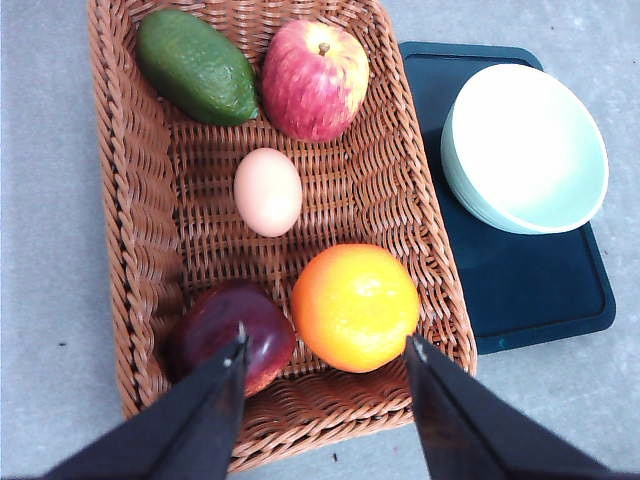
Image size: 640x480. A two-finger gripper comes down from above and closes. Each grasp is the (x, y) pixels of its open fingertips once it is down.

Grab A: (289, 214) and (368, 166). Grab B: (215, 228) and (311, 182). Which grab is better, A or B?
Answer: B

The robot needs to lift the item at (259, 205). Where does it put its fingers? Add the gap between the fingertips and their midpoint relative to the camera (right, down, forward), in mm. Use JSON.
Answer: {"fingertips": [[214, 198], [309, 205]], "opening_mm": 64, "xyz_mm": [-47, -25, 308]}

